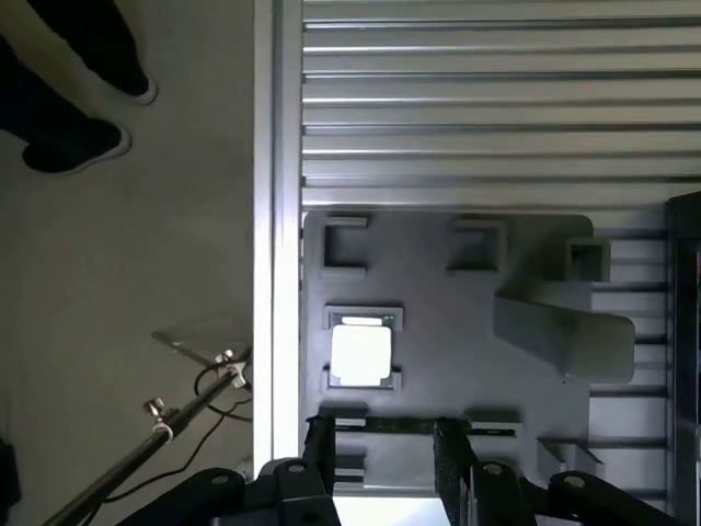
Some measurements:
**Question:** Could you estimate how far the bright square at [359, 353] is from the camera? I need it in mm. Return JSON.
**Answer:** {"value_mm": 312}

**Question:** Say whether the grey holder at [449, 329] is located less than 170 mm from the camera that shot this. Return JSON.
**Answer:** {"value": false}

**Question:** How far is the tripod leg at [165, 421] from where the picture was taken? I need it in mm. Return JSON.
**Answer:** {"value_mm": 524}

**Question:** Please estimate how far pixel [575, 419] lies from the bright square at [359, 353]. I need it in mm. Return JSON.
**Answer:** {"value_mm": 172}

